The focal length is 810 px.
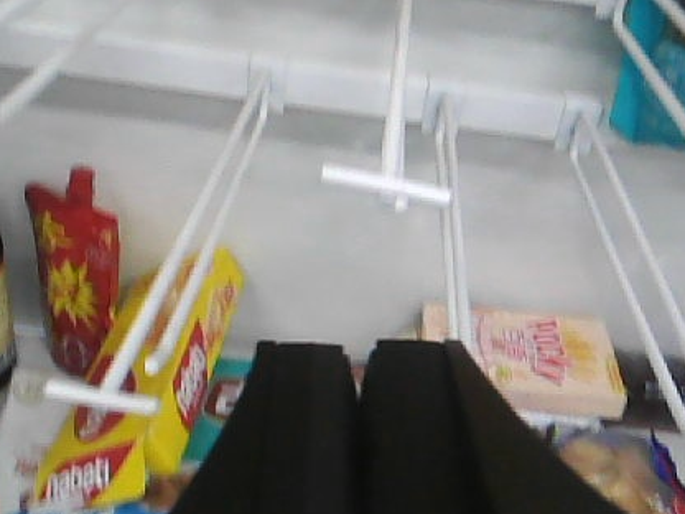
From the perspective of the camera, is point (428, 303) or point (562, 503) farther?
point (428, 303)

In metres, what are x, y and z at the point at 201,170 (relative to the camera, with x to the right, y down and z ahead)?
(-0.109, -0.067, 0.620)

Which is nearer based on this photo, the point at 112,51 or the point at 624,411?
the point at 112,51

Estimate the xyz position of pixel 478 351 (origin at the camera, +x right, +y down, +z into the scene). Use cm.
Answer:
(10.6, 7.4, 64.4)

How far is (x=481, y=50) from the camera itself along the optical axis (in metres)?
0.545

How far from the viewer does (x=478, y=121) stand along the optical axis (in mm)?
554

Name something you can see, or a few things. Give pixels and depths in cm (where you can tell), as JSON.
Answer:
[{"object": "pink box", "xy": [537, 359], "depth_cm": 64.3}, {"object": "yellow box", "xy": [150, 391]}]

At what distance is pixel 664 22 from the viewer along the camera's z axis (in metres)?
0.475

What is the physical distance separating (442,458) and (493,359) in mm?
563

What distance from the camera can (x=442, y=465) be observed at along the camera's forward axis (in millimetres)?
88

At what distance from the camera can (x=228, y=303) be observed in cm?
64.4

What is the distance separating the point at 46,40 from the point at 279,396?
50.8 cm

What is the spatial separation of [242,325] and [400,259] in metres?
0.153

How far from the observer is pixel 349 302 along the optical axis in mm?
690

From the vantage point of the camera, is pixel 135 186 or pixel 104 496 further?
pixel 135 186

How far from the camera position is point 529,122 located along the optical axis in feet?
1.807

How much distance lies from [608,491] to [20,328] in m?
0.489

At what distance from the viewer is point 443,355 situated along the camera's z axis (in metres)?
0.108
